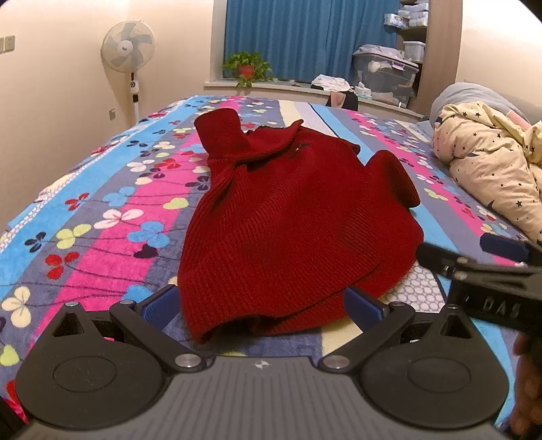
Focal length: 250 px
- how much deeper in the frame is point (202, 329) than point (432, 335)
Measure in cm.
- about 14.3 cm
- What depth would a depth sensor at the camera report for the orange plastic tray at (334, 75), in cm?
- The camera can't see the orange plastic tray from here.
- distance camera the dark red knitted sweater at (285, 217)
Measure in cm.
- about 34.0 cm
- Work out how far the potted plant is from the camera's viewpoint. Measure in cm.
- about 187.2 cm
- Where along the depth axis is the flowered bedspread at (102, 210), counting from the camera, in cm?
- about 38.6 cm
- What is the distance between the camera and the standing fan, in cm?
- about 142.2 cm
